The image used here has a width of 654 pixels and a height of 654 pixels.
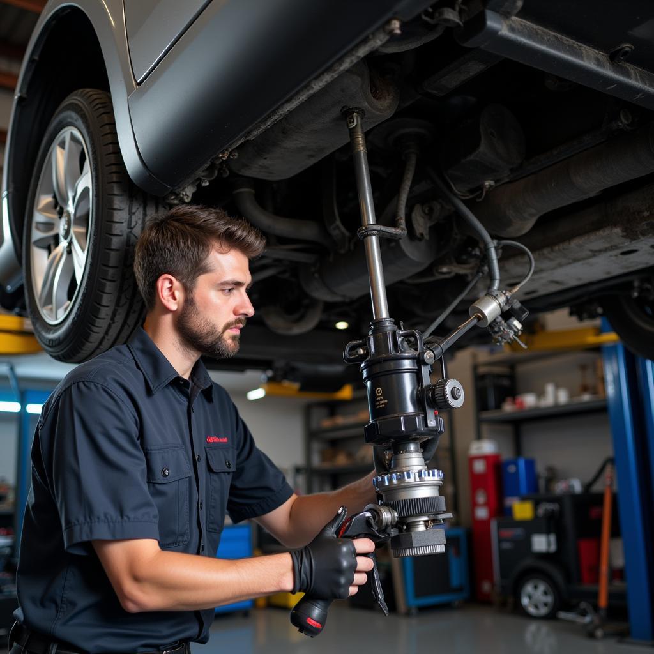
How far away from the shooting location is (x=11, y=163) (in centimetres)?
212

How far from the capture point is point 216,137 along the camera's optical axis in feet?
4.14

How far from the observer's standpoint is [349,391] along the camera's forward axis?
337 inches

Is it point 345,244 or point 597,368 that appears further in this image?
point 597,368

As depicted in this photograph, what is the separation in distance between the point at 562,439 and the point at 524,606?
1.96m

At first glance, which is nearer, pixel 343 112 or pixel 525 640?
pixel 343 112

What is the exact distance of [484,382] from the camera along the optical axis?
7.96 m

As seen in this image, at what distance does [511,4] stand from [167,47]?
63 cm

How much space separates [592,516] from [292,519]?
17.8ft

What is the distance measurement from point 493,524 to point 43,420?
20.6 ft

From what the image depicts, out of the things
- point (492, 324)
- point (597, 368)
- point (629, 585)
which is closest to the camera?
point (492, 324)

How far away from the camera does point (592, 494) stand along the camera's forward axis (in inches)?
251

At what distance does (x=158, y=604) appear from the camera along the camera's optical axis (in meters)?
1.16

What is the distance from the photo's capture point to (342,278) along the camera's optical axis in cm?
191

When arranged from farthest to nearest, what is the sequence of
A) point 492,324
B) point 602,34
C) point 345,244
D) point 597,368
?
point 597,368, point 345,244, point 492,324, point 602,34

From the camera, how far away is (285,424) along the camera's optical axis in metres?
10.7

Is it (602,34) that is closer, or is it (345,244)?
(602,34)

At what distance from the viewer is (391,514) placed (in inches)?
48.1

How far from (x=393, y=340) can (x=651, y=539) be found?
501 centimetres

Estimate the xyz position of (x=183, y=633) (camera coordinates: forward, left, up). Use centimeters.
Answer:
(137, 29, -61)

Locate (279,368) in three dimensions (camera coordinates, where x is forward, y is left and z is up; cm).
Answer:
(296, 21, -18)

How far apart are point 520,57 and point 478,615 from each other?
6709 mm

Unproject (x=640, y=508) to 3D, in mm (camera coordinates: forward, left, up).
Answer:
(5289, -2411, -1398)
